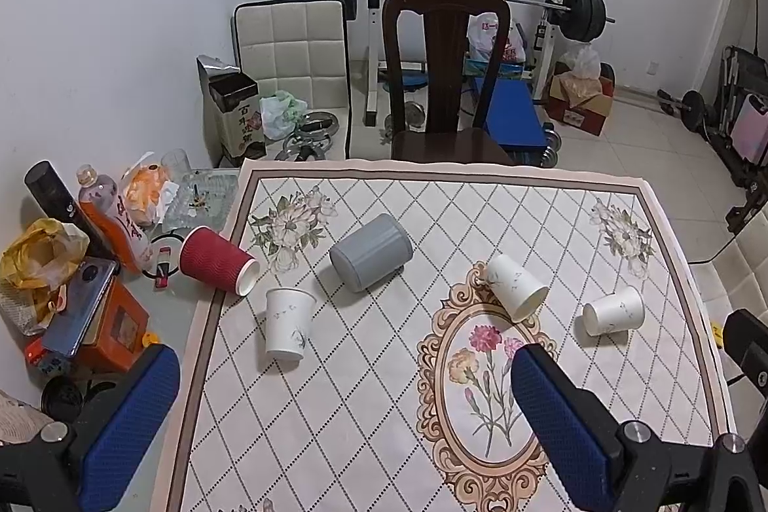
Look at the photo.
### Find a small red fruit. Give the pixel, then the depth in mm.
This photo doesn't show any small red fruit.

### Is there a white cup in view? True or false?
true

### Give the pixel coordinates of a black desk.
The camera can't see the black desk from here.

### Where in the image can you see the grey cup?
[370, 253]

